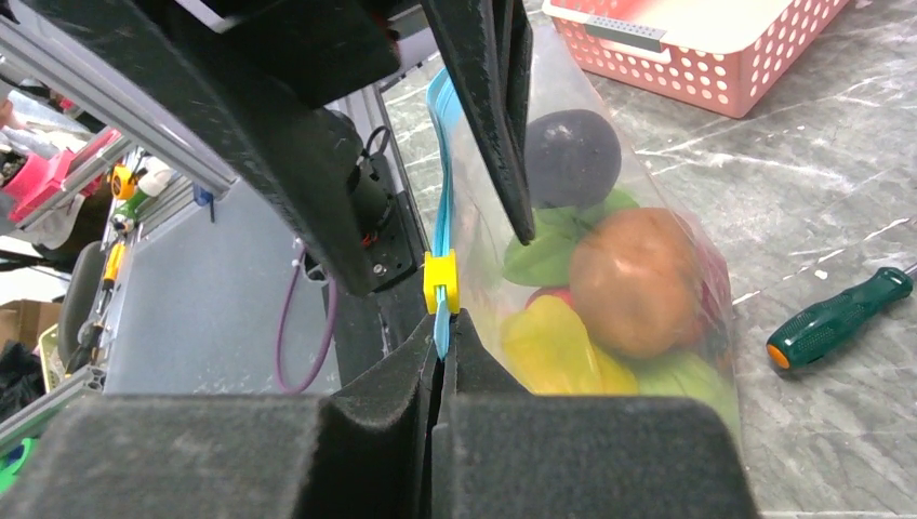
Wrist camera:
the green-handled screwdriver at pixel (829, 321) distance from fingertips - 0.25 meters.
